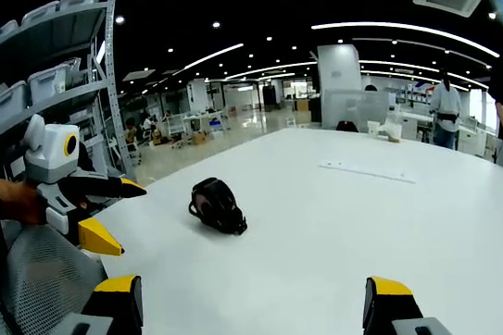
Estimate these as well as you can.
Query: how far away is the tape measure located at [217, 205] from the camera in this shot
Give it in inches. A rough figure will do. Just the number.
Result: 12
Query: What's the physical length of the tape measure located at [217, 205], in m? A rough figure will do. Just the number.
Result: 0.12
